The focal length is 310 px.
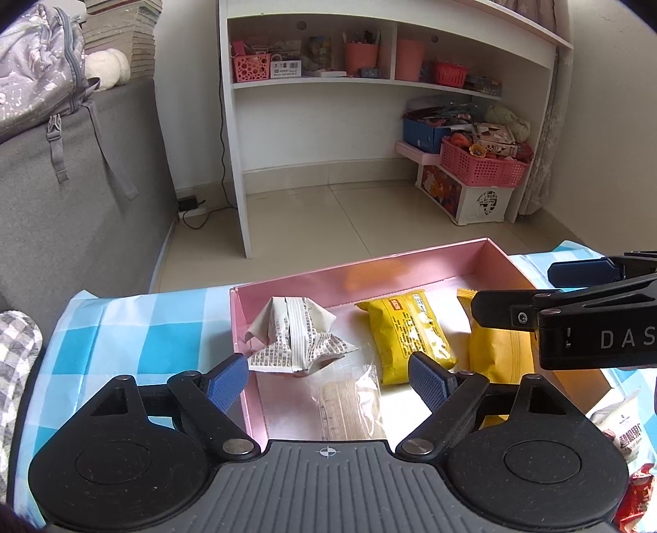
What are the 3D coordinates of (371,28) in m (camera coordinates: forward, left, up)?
(0.724, -0.134, 0.819)

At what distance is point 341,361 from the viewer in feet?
0.752

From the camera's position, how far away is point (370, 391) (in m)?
0.189

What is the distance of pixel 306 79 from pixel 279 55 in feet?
0.388

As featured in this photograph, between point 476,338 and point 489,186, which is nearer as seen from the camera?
point 476,338

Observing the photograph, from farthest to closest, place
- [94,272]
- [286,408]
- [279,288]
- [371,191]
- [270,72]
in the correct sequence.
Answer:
[371,191] → [270,72] → [94,272] → [279,288] → [286,408]

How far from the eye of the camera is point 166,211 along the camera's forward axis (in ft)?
2.667

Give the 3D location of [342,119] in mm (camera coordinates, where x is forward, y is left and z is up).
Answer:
(1014, -47, 603)

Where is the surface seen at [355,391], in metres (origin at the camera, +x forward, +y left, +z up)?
(0.186, -0.017, -0.068)

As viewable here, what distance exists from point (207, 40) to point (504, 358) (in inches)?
41.83

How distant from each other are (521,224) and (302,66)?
3.153 feet

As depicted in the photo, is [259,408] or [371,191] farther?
[371,191]

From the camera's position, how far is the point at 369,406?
0.180 m

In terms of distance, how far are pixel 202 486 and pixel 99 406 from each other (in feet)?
0.158

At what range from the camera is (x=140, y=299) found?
270mm

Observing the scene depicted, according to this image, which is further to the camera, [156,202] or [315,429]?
[156,202]

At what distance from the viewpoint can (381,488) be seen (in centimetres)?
4.8

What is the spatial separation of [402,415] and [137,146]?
76.8cm

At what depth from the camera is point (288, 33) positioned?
72.0 centimetres

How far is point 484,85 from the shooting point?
0.831 m

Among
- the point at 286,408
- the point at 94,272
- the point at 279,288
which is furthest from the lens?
the point at 94,272

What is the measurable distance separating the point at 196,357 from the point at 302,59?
90.4 cm

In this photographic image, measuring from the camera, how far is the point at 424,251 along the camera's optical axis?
26.3cm
